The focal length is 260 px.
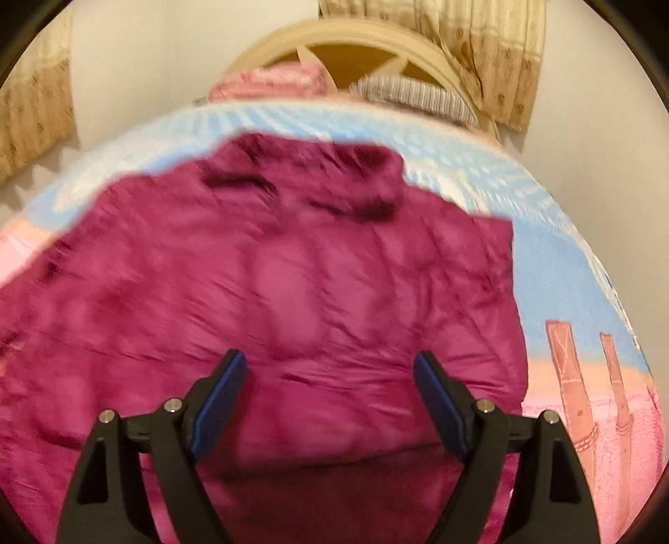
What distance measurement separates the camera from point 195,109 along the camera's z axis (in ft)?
2.642

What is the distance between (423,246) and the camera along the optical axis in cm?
17.7

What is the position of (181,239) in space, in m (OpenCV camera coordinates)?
(-0.115, -0.037, 0.178)

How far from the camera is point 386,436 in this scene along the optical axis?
0.097m

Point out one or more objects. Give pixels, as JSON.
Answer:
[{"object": "headboard", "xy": [356, 46]}]

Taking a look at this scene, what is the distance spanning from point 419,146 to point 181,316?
0.587 meters

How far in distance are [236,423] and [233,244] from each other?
0.127 metres

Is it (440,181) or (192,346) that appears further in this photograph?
(440,181)

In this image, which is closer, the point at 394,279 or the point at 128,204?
the point at 394,279

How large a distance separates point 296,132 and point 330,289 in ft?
1.556

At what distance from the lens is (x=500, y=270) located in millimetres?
163

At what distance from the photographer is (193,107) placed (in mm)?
877

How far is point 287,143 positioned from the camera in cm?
30.9

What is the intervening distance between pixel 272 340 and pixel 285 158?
0.876 feet

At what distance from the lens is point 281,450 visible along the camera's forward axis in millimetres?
93

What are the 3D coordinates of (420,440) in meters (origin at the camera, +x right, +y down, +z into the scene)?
(0.043, 0.071, 0.097)

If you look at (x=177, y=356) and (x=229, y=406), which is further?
(x=177, y=356)

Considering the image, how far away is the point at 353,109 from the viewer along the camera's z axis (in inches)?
30.62
